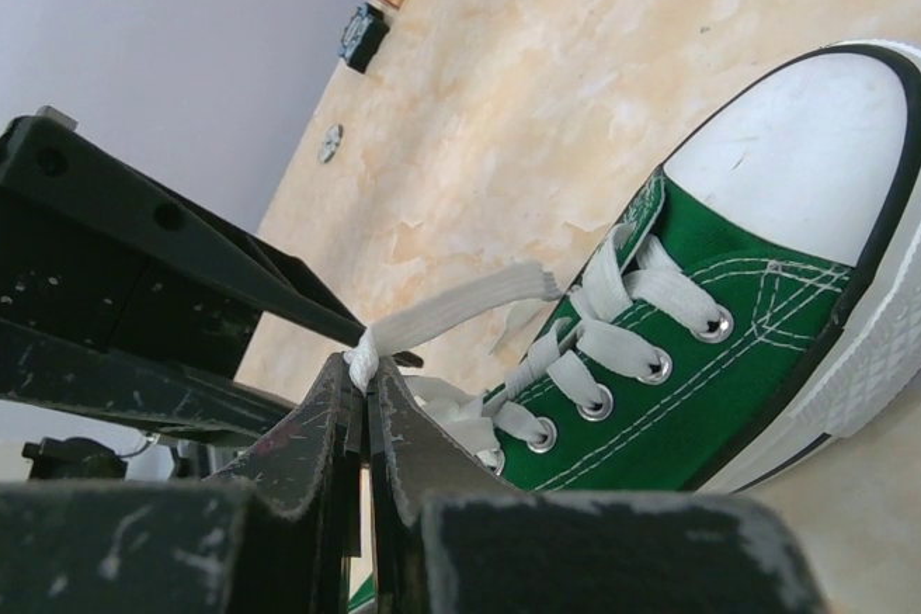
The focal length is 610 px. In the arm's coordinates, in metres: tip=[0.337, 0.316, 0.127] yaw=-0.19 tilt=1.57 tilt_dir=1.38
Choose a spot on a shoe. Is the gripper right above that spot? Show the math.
Shoe: pixel (754, 312)
Spot straight below the gripper: (511, 420)
Offset right in the image ≈ 0.065 m
Offset up in the image ≈ 0.005 m
Image right, in the arm's axes = (cos(yaw), sin(yaw)) = (cos(-0.19), sin(-0.19)) = (0.982, -0.189)
Image up, in the arm's axes = (-sin(yaw), cos(yaw)) = (0.189, 0.982)
Move = offset right × image right + offset up × image up = 0.065 × (0.982, -0.189) + 0.005 × (0.189, 0.982) = (0.065, -0.007) m
Target = tip + move = (0.337, 0.316) + (0.065, -0.007) = (0.402, 0.309) m
Length of the move = √(0.065² + (-0.007)²) = 0.065 m
Lined up (within 0.02 m)? 0.065 ≥ 0.02, so no
